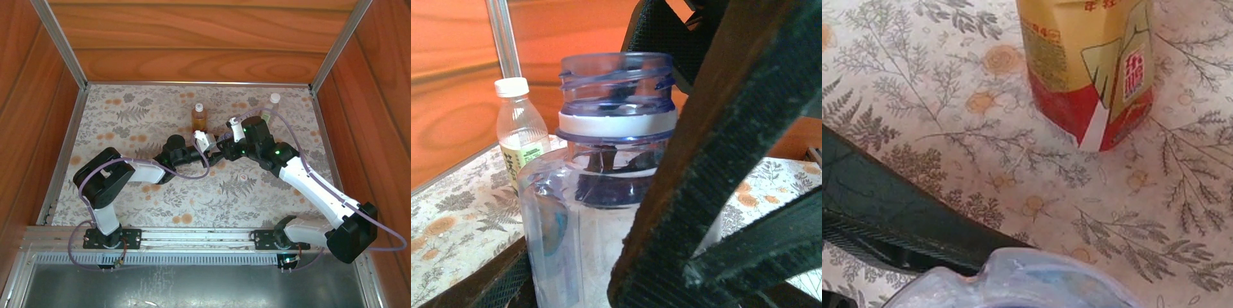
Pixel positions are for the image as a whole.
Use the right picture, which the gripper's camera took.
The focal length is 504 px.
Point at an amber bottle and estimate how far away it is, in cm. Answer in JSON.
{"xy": [1086, 29], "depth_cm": 23.0}
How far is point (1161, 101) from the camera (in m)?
0.34
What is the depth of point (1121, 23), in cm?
23.3
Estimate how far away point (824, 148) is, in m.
0.11
